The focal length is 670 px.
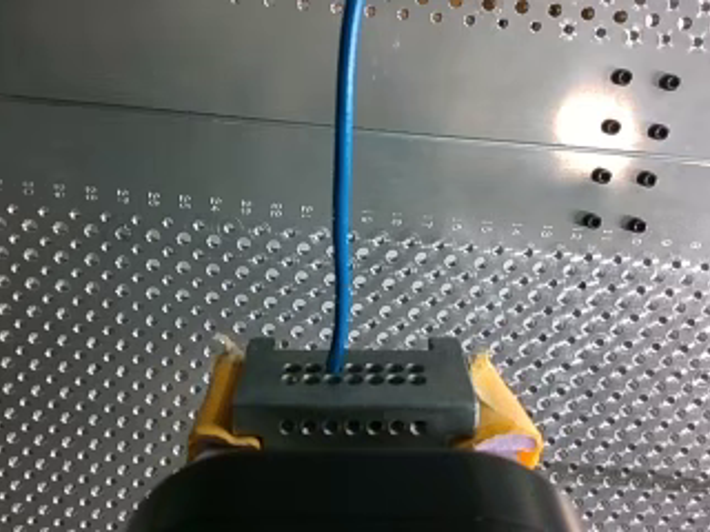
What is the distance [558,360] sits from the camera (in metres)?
0.47

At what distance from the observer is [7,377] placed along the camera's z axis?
1.534 feet

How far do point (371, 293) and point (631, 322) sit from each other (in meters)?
0.18

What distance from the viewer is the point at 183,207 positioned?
43.7 centimetres

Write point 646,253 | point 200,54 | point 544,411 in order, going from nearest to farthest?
point 200,54 → point 646,253 → point 544,411

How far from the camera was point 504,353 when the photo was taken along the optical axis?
1.543ft

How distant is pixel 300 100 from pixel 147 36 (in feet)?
0.33

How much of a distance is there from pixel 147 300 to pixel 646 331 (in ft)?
1.13

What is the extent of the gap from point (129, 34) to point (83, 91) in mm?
46

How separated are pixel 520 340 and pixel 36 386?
1.130ft

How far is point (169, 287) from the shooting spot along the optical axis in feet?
1.48

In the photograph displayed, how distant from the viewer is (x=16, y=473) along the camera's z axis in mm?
489

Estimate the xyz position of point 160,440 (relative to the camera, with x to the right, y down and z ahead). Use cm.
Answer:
(-14.2, 12.8, 48.4)

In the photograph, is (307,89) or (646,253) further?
(646,253)

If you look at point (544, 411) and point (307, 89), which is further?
point (544, 411)

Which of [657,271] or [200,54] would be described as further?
[657,271]

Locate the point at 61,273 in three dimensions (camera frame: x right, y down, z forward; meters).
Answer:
(-0.198, 0.005, 0.448)

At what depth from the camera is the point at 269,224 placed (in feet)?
1.45

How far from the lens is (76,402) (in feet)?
1.55

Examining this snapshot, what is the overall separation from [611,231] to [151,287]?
310 mm

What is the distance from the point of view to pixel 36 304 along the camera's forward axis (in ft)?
1.49

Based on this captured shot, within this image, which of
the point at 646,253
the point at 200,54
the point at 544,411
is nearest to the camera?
the point at 200,54

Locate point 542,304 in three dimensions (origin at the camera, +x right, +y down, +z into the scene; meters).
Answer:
(0.129, 0.027, 0.461)
